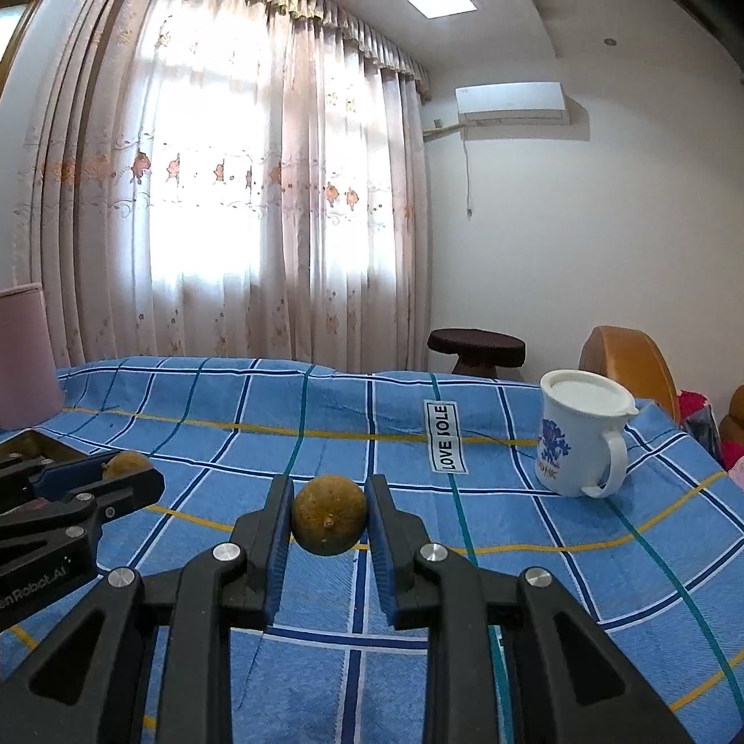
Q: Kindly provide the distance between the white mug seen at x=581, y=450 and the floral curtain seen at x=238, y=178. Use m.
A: 1.444 m
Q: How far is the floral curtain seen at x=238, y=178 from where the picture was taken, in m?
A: 1.197 m
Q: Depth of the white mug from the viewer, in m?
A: 0.237 m
